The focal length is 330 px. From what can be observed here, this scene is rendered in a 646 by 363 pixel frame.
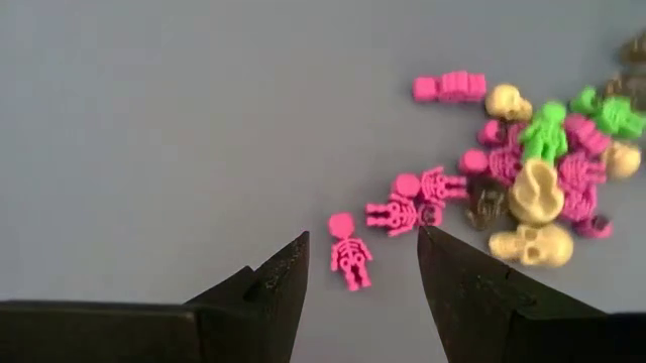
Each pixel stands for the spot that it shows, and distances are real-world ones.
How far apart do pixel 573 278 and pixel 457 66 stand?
0.398ft

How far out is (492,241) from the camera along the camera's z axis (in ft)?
0.49

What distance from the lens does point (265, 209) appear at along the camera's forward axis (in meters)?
0.15

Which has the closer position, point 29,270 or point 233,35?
point 29,270

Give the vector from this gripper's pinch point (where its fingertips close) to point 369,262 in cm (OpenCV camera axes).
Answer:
(1.0, 1.7, 4.0)

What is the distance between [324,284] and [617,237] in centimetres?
14.7

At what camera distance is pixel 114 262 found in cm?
14.3

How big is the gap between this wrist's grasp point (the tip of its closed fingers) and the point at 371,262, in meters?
0.04

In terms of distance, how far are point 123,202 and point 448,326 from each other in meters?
0.14

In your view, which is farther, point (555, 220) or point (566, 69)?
point (566, 69)

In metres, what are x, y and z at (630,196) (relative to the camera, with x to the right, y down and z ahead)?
(0.156, 0.006, 0.166)

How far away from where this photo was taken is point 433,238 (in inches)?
3.77

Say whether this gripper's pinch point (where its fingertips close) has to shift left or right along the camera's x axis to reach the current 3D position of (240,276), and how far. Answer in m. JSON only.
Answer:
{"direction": "left", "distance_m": 0.028}

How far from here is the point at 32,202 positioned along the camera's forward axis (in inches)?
5.76

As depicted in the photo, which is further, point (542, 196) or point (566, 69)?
point (566, 69)

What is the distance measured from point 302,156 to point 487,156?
94mm

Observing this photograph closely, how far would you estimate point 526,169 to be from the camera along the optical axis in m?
0.14

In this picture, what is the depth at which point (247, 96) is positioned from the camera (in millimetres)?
165

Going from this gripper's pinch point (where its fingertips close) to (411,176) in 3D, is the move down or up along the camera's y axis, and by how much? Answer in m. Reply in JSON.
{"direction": "up", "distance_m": 0.023}

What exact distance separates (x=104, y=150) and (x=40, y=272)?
0.193 ft

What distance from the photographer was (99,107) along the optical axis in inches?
6.24

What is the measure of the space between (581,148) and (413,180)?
89 millimetres

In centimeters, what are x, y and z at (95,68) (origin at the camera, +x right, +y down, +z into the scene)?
(-11.6, -5.9, 16.3)

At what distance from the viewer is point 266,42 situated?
17.2 centimetres

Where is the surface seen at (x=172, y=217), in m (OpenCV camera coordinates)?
(-0.070, 0.015, 0.149)
